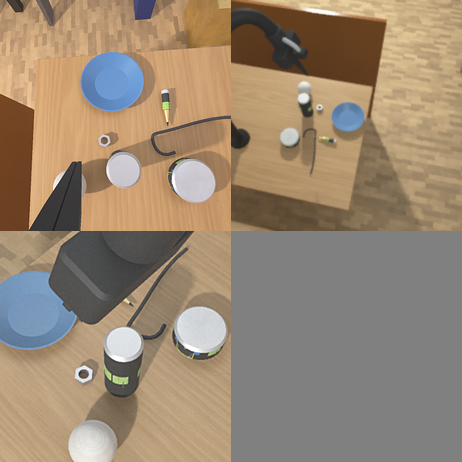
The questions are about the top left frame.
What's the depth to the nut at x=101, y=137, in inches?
14.4 in
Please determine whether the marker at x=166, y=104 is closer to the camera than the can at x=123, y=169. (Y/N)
N
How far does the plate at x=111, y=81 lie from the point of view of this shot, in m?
0.403 m
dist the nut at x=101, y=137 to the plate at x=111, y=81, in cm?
14.3 cm
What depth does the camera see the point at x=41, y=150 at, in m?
0.371 m
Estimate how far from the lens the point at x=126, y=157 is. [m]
0.243 m
